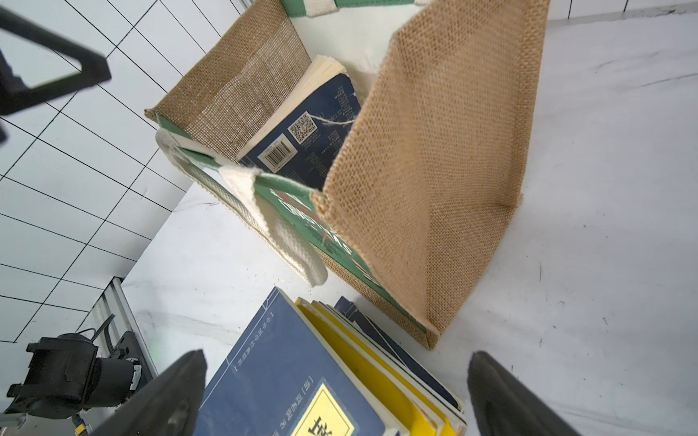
Checking: how far is the spot at (58, 123) from my camera right now in inches?
Looks like 19.2 inches.
Measure the spot at (58, 123) to the spot at (307, 309), straight line. Give it in inches.
25.1 inches
Which one is deeper in the image, the spot at (307, 309) or the spot at (544, 225)?
My answer is the spot at (544, 225).
Which is farther from the spot the photo was taken from, the spot at (588, 121) or the spot at (574, 42)?
The spot at (574, 42), I'd say.
